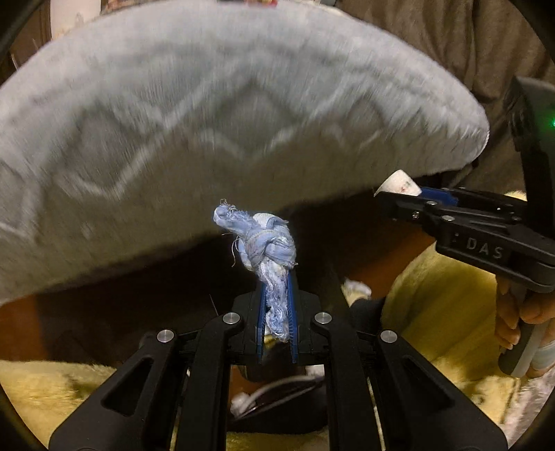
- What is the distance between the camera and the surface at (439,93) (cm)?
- 17.6 centimeters
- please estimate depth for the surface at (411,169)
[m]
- 0.248 meters
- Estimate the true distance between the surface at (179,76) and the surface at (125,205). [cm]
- 8.2 centimeters
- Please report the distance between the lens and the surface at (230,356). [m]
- 0.064 meters
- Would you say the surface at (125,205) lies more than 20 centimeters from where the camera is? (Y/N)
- N
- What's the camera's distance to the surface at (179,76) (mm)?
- 82 millimeters
